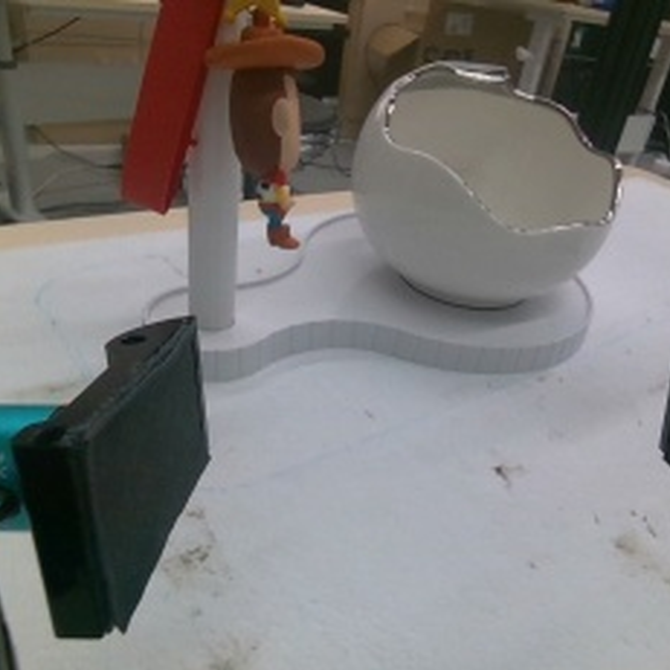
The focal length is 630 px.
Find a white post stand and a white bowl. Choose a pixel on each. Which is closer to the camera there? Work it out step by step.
White post stand: at (216, 175), depth: about 24.1 cm
White bowl: at (485, 178), depth: about 37.1 cm
Compare the depths: 24.1 < 37.1
Closer to the camera: white post stand
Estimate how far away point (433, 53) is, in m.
2.42
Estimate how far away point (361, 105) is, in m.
2.74
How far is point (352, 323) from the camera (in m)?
0.30
